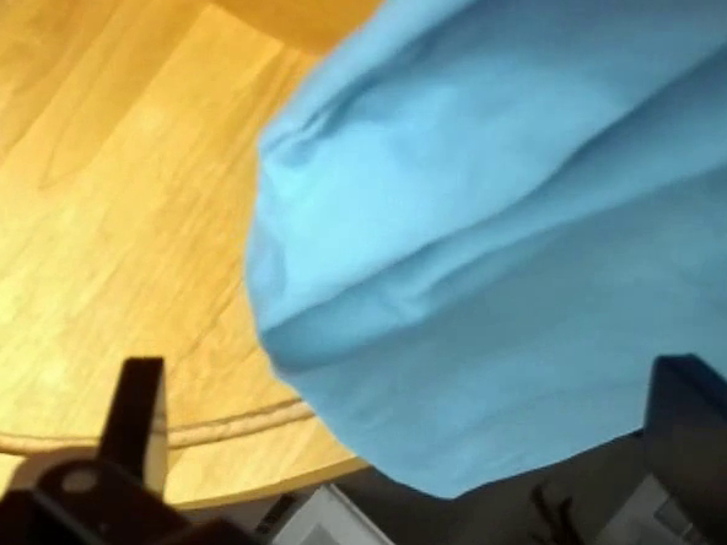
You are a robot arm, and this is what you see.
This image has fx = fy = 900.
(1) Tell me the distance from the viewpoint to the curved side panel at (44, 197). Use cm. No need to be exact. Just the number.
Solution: 39
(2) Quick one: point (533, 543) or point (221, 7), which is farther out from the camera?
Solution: point (533, 543)
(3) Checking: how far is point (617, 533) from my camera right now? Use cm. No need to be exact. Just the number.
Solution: 470
